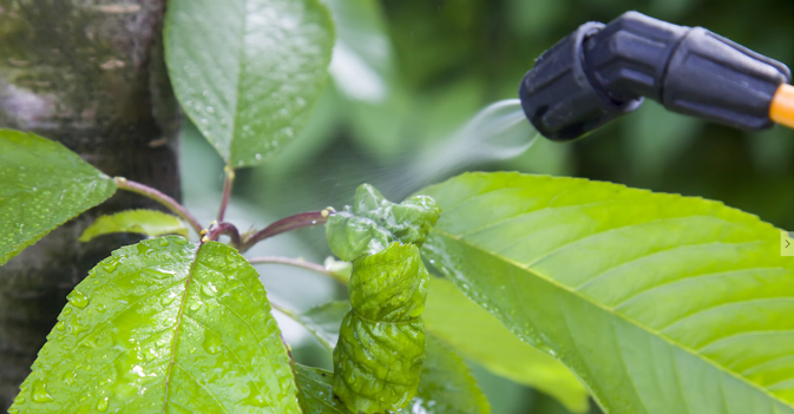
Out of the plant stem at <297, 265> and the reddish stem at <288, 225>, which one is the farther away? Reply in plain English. The plant stem.
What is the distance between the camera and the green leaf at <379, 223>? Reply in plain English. It's roughly 19.0 cm from the lens.
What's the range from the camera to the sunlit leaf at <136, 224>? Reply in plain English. Estimated at 22.3 cm.
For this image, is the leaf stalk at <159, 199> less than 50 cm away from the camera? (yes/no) Yes.
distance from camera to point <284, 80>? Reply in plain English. I'd estimate 25.8 cm.
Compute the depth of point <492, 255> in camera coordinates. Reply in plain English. The depth is 21.8 cm.
